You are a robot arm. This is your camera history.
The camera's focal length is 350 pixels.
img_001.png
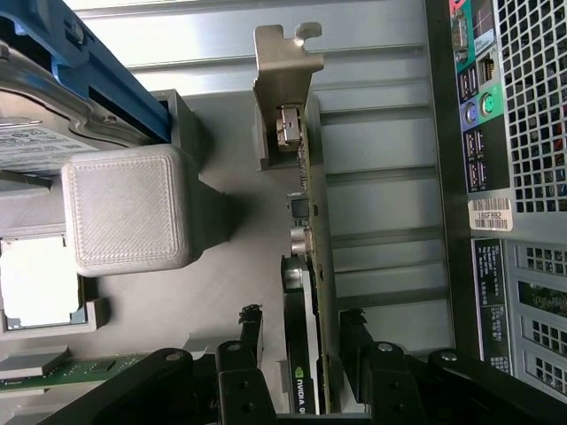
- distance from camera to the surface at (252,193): 8.6 in
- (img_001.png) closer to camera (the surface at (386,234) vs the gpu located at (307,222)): the gpu located at (307,222)
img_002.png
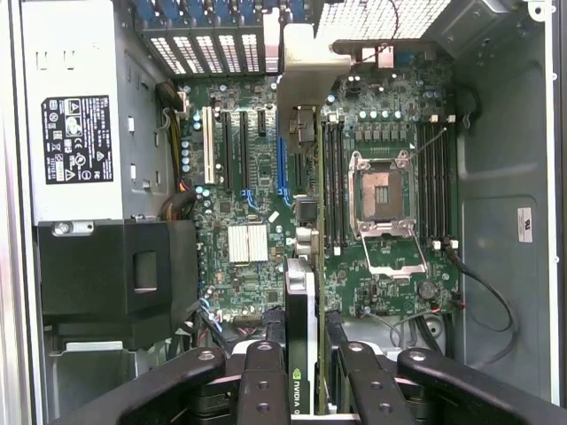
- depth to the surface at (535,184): 11.3 in
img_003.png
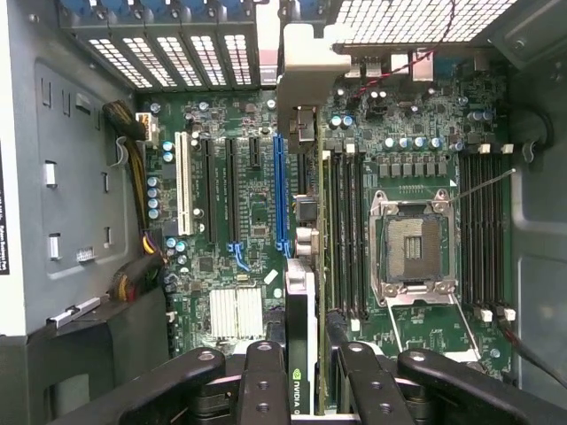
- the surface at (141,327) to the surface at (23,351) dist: 3.1 in
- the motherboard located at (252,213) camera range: 12.0 in
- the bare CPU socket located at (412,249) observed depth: 12.1 in
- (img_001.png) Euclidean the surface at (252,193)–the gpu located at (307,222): 3.0 in
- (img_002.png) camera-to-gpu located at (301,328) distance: 5.1 in
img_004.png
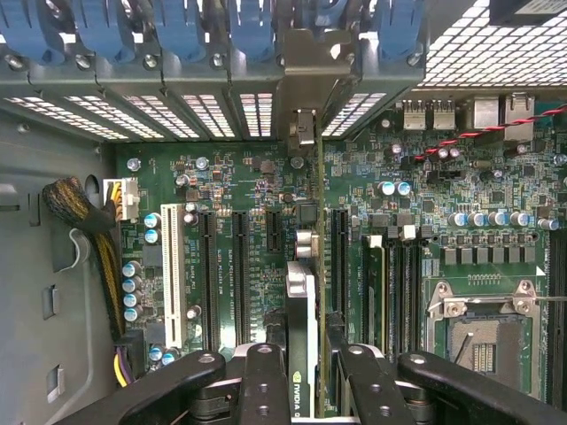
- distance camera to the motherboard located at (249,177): 8.5 in
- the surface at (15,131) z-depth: 5.4 in
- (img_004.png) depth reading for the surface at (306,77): 4.3 in
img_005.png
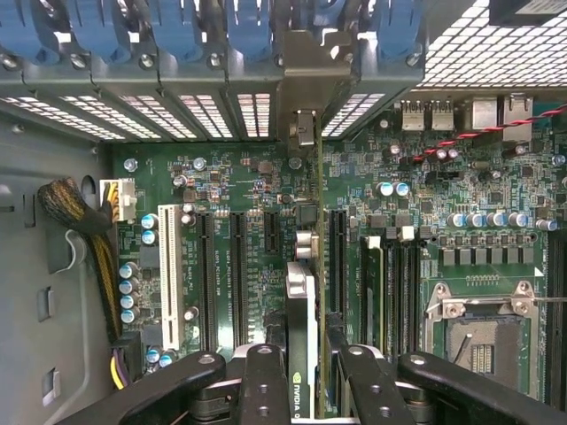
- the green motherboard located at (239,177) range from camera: 8.5 in
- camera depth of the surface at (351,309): 8.7 in
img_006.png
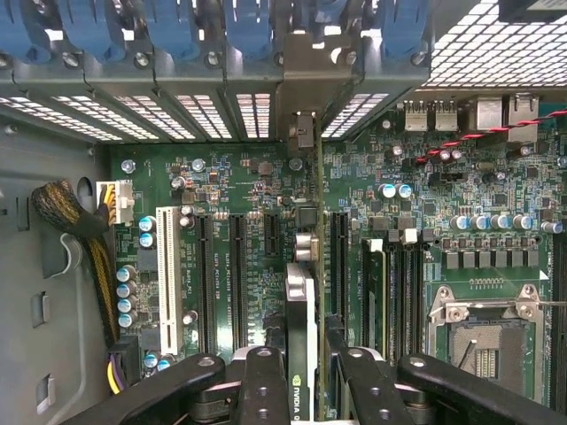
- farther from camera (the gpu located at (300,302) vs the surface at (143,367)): the surface at (143,367)
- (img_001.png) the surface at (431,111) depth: 8.3 in
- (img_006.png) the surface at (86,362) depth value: 7.4 in
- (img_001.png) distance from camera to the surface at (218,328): 8.5 in
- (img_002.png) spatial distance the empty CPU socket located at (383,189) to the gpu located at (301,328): 12.0 in
